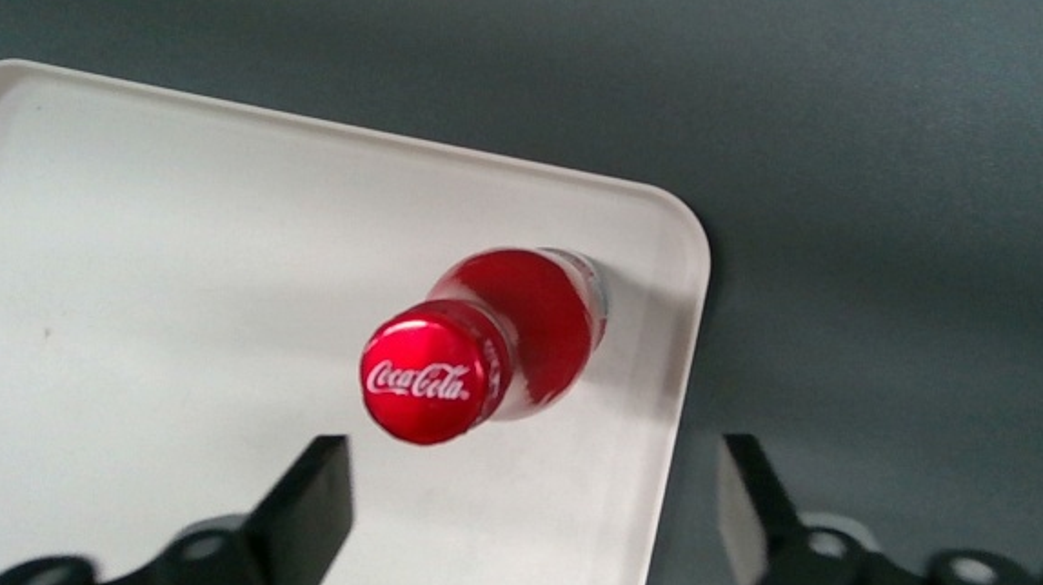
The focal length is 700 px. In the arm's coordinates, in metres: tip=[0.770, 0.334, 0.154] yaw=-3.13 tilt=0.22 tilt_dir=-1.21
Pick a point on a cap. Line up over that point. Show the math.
Cap: at (437, 366)
Going straight down, the gripper lands at: (552, 409)
Error right in the image ≈ -0.018 m
Error up in the image ≈ 0.021 m
Image right, in the arm's axes = (cos(yaw), sin(yaw)) = (cos(-3.13), sin(-3.13)) = (-1.000, -0.012)
Image up, in the arm's axes = (-sin(yaw), cos(yaw)) = (0.012, -1.000)
Move = error right × image right + error up × image up = -0.018 × (-1.000, -0.012) + 0.021 × (0.012, -1.000) = (0.018, -0.021) m
Goal = tip + move = (0.770, 0.334) + (0.018, -0.021) = (0.788, 0.313) m
Distance to move = √(0.018² + (-0.021)²) = 0.028 m
Lined up already (within 0.02 m)? 0.028 ≥ 0.02, so no
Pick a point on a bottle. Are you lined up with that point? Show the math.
Bottle: at (473, 380)
Going straight down, the gripper lands at: (552, 409)
Error right in the image ≈ -0.010 m
Error up in the image ≈ 0.018 m
Image right, in the arm's axes = (cos(yaw), sin(yaw)) = (cos(-3.13), sin(-3.13)) = (-1.000, -0.012)
Image up, in the arm's axes = (-sin(yaw), cos(yaw)) = (0.012, -1.000)
Move = error right × image right + error up × image up = -0.010 × (-1.000, -0.012) + 0.018 × (0.012, -1.000) = (0.010, -0.018) m
Goal = tip + move = (0.770, 0.334) + (0.010, -0.018) = (0.780, 0.316) m
Distance to move = √(0.010² + (-0.018)²) = 0.021 m
Lined up (within 0.02 m)? 0.021 ≥ 0.02, so no
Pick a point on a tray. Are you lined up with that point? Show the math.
Tray: at (197, 258)
Going straight down, the gripper lands at: (552, 409)
Error right in the image ≈ -0.187 m
Error up in the image ≈ 0.048 m
Image right, in the arm's axes = (cos(yaw), sin(yaw)) = (cos(-3.13), sin(-3.13)) = (-1.000, -0.012)
Image up, in the arm's axes = (-sin(yaw), cos(yaw)) = (0.012, -1.000)
Move = error right × image right + error up × image up = -0.187 × (-1.000, -0.012) + 0.048 × (0.012, -1.000) = (0.188, -0.046) m
Goal = tip + move = (0.770, 0.334) + (0.188, -0.046) = (0.958, 0.288) m
Distance to move = √(0.188² + (-0.046)²) = 0.194 m
Lined up (within 0.02 m)? 0.194 ≥ 0.02, so no
